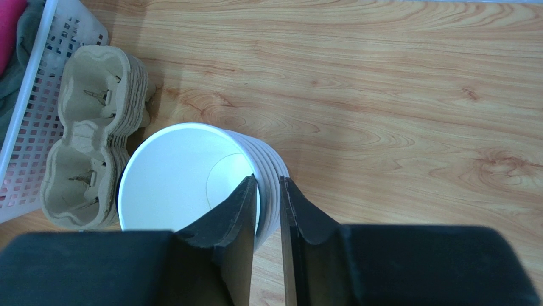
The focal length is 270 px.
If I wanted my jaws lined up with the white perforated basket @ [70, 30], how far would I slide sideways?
245 millimetres to the left

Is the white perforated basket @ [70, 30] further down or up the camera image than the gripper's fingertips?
up

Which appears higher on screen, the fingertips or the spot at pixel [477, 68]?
the spot at pixel [477, 68]

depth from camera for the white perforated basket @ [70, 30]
336 millimetres

